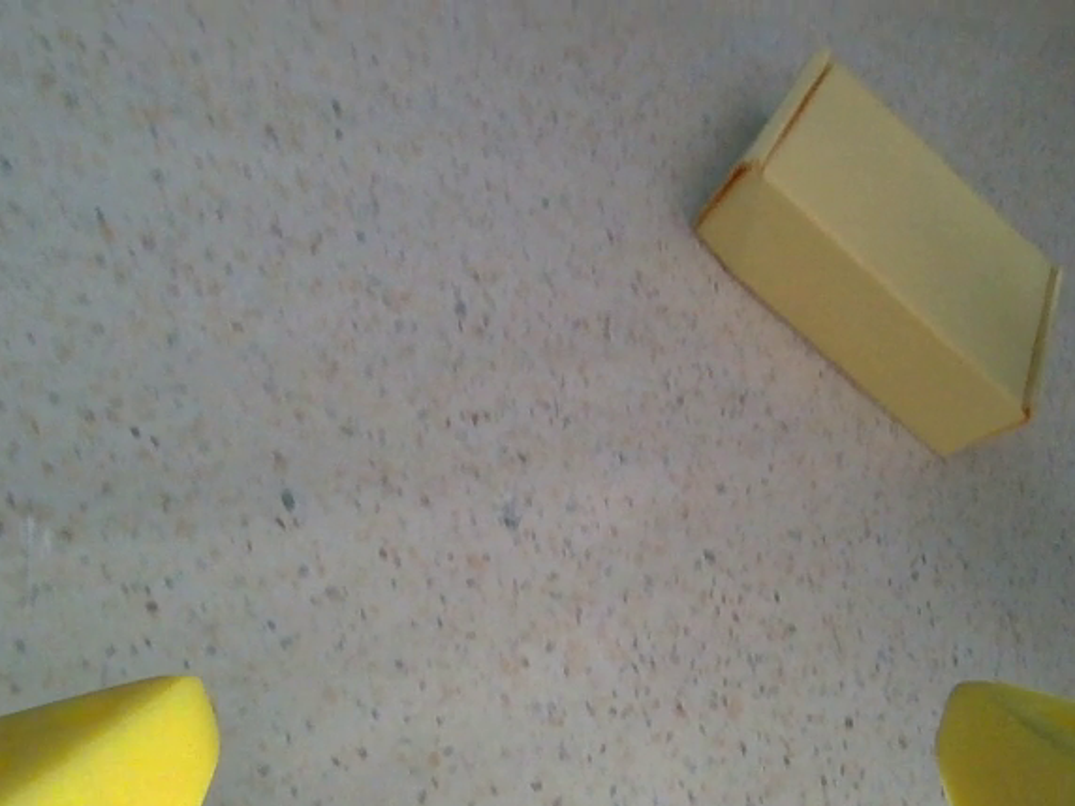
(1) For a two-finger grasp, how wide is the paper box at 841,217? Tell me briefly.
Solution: Edge to edge, the paper box at 841,217 spans 15.0 centimetres.
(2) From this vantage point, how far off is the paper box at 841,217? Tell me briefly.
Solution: The z-distance from the camera to the paper box at 841,217 is 27.9 centimetres.
